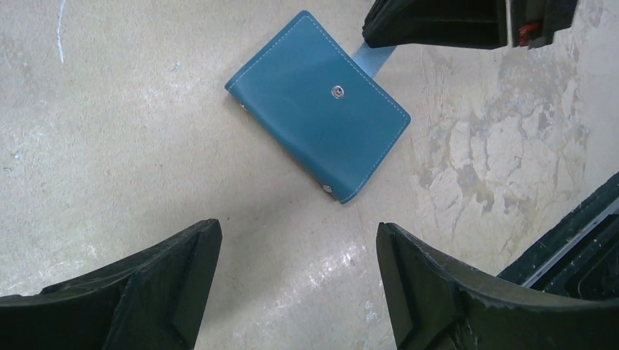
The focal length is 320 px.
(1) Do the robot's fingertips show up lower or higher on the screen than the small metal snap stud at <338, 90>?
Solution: Lower.
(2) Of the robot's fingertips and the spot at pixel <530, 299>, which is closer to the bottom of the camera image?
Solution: The spot at pixel <530, 299>.
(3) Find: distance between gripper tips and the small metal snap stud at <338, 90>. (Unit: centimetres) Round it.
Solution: About 10 cm.
